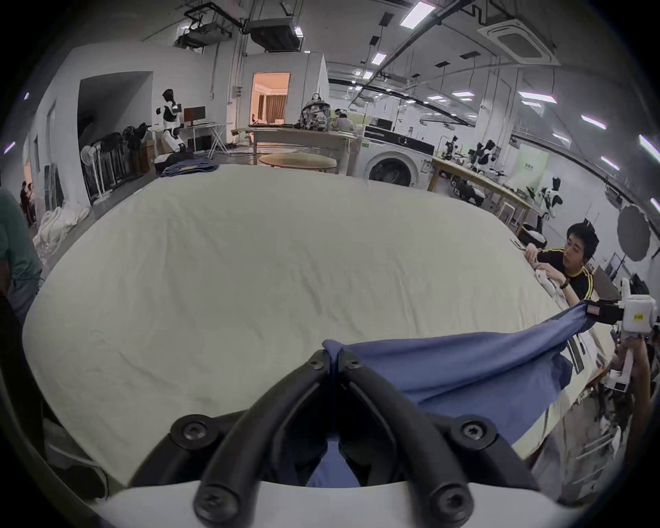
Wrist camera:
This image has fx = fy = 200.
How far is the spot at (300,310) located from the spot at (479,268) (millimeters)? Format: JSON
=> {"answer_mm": 520}
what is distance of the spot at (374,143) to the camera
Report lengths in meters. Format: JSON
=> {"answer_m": 1.226}
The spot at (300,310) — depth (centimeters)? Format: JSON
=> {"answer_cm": 29.1}
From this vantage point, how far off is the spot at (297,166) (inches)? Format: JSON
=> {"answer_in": 57.4}
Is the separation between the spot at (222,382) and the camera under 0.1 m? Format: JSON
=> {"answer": false}
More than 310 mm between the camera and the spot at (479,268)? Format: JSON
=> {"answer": true}
